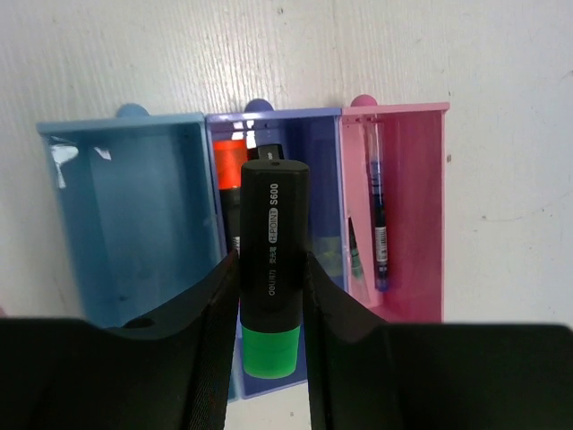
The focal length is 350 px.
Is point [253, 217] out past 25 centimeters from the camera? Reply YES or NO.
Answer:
NO
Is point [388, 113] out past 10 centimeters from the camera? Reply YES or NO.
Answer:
YES
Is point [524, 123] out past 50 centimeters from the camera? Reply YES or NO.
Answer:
NO
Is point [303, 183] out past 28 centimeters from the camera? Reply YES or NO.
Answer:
NO
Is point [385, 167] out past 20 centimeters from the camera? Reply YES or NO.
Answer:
YES
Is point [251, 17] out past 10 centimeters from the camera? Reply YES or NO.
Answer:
YES
